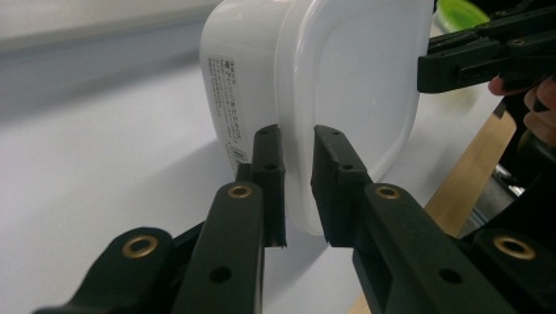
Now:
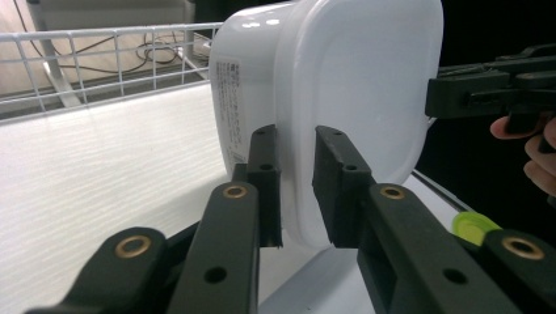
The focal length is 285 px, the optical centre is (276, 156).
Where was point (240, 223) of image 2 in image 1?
on the gripper
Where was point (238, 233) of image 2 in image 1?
on the gripper
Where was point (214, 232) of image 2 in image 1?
on the gripper
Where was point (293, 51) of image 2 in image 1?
moved
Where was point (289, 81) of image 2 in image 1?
moved
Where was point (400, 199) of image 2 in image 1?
on the gripper
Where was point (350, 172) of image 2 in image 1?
on the gripper
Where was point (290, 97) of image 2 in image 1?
moved
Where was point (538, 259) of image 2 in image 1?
on the gripper
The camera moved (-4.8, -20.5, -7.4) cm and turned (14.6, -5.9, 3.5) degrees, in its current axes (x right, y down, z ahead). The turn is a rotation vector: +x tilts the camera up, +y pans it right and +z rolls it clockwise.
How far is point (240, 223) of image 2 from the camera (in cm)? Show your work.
Same point in image 1: it moves with the camera, so can't triangulate
Depth by eye ≈ 6.5 cm
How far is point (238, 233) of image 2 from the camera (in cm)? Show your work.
Same point in image 1: it moves with the camera, so can't triangulate
Depth by eye ≈ 6.1 cm
